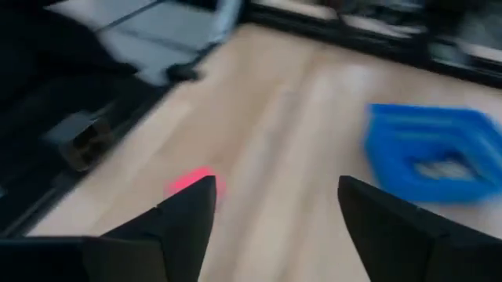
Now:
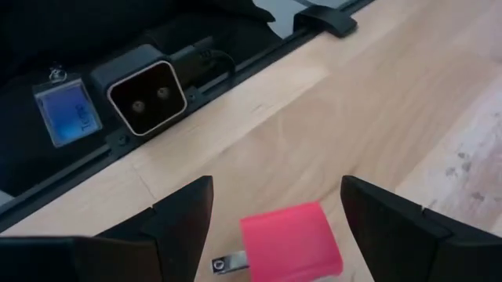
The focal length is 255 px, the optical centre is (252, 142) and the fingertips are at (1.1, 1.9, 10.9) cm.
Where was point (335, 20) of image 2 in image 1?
[189, 74]
